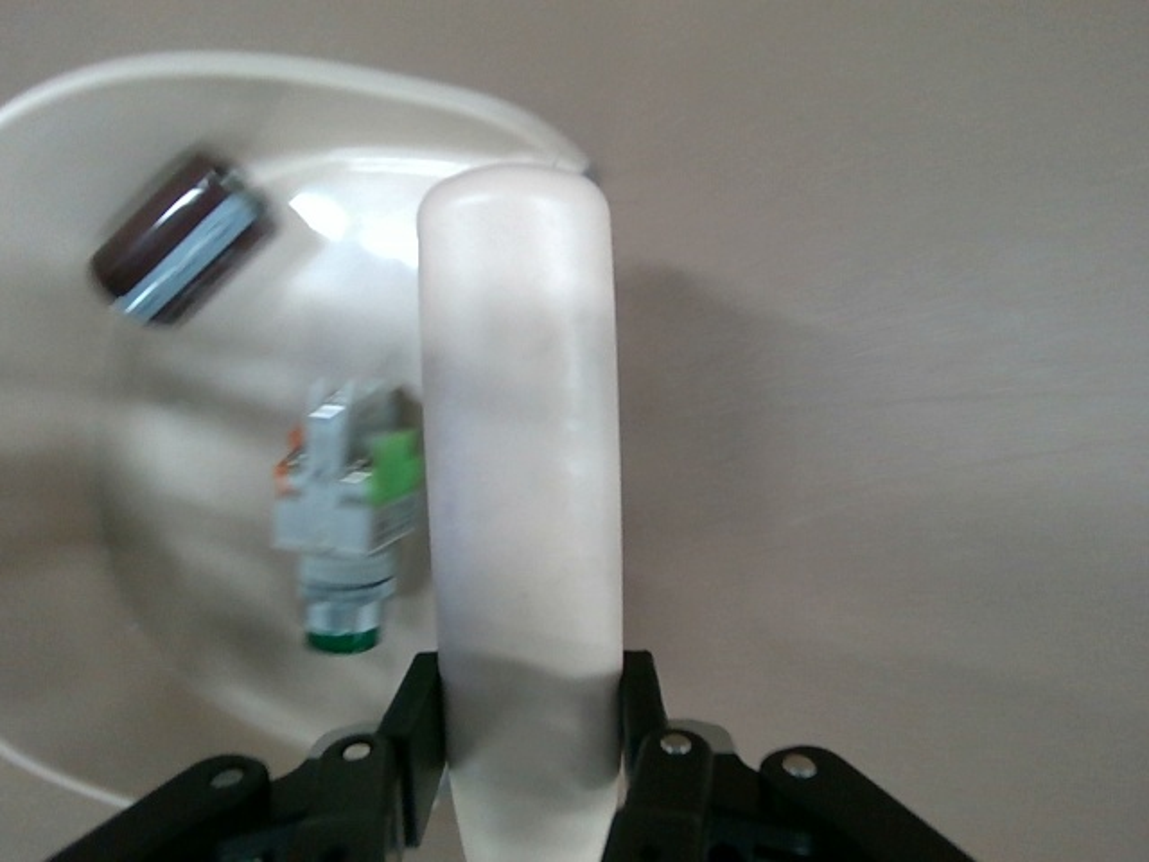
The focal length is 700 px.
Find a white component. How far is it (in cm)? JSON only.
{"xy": [349, 512], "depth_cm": 20.5}
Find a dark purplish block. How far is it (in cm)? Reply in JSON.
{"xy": [176, 237], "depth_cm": 21.7}
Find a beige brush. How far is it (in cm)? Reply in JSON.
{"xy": [521, 449], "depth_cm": 13.1}
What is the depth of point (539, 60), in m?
0.215
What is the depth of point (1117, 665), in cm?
20.9
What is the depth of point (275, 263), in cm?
23.3
